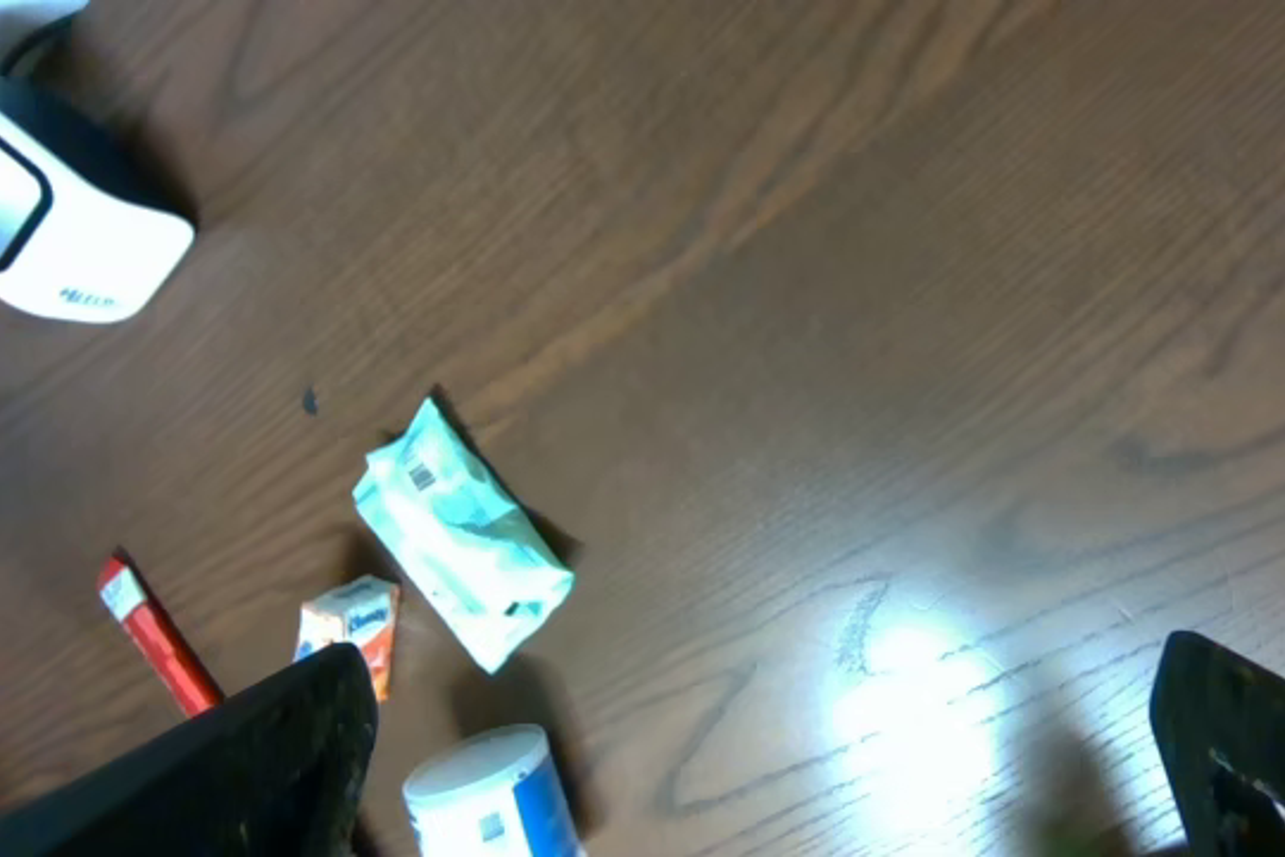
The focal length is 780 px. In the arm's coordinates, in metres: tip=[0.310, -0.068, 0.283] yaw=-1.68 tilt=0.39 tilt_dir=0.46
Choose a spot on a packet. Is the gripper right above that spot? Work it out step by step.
Packet: pixel (458, 534)
Where the gripper would land: (883, 438)
Gap right in the picture ≈ -0.220 m
Gap up in the picture ≈ -0.055 m
Picture right, in the arm's axes = (cos(yaw), sin(yaw)) = (cos(-1.68), sin(-1.68)) = (-0.109, -0.994)
Picture up, in the arm's axes = (-sin(yaw), cos(yaw)) = (0.994, -0.109)
Move = gap right · picture right + gap up · picture up = -0.220 · (-0.109, -0.994) + (-0.055) · (0.994, -0.109) = (-0.031, 0.225) m
Goal = tip + move = (0.310, -0.068) + (-0.031, 0.225) = (0.279, 0.157) m
Length of the move = √((-0.031)² + 0.225²) = 0.227 m
Lined up (within 0.02 m)? 0.227 ≥ 0.02, so no
